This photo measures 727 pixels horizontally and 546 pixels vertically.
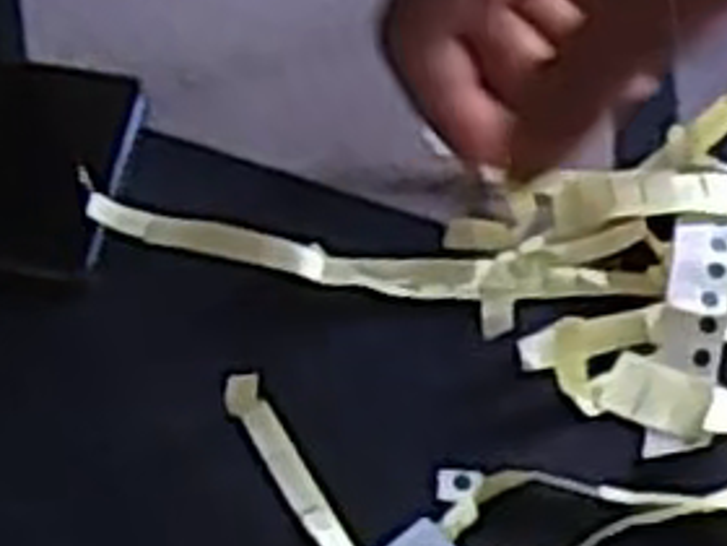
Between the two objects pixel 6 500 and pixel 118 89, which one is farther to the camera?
pixel 118 89

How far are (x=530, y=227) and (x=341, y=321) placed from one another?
61 millimetres

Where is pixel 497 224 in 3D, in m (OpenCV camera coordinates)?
(0.038, -0.014, 0.511)

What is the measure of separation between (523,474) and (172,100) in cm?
16.6

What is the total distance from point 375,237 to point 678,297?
0.287 feet

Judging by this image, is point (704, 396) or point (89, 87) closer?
point (704, 396)

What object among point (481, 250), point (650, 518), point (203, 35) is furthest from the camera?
point (203, 35)

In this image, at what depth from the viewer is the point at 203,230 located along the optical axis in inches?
20.03

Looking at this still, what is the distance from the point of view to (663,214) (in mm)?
503

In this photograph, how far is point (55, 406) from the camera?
0.484m

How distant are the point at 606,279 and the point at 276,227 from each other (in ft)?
0.312

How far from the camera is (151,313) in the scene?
498 millimetres

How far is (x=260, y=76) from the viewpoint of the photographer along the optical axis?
1.817 ft

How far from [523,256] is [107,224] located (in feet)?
0.392

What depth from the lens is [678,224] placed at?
50.0cm

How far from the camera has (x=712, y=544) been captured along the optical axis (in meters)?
0.454

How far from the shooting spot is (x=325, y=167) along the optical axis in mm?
535

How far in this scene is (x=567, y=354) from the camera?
484 mm

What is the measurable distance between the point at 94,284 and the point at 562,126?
0.151 metres

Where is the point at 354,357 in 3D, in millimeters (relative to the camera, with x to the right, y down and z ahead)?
(-3, 23, 492)

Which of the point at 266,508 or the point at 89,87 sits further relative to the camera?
the point at 89,87

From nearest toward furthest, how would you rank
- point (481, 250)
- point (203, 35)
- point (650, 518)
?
point (650, 518) < point (481, 250) < point (203, 35)

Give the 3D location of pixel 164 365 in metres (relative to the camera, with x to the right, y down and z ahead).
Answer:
(-0.055, 0.026, 0.491)
